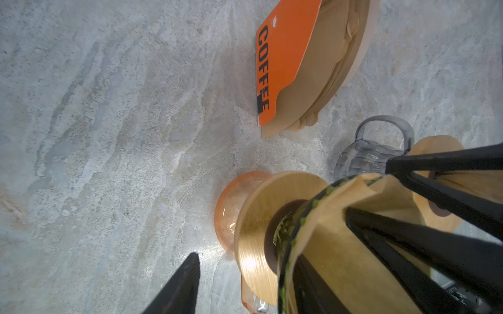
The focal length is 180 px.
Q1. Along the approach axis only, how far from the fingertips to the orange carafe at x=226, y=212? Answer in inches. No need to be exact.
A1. Something like 4 inches.

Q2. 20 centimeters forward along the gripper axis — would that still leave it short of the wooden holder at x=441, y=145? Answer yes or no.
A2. No.

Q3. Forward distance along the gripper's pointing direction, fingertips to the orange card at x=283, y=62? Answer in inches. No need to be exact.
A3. Something like 5 inches.

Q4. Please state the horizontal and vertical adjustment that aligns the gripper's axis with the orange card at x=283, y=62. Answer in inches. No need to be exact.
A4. Go 1 inch to the right and 4 inches up.

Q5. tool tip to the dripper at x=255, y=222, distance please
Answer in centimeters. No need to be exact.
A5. It's 4 centimeters.

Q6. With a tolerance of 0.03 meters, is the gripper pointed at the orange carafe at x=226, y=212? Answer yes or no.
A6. No.

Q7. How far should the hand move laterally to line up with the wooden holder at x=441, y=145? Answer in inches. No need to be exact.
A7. 8 inches to the right, more or less.

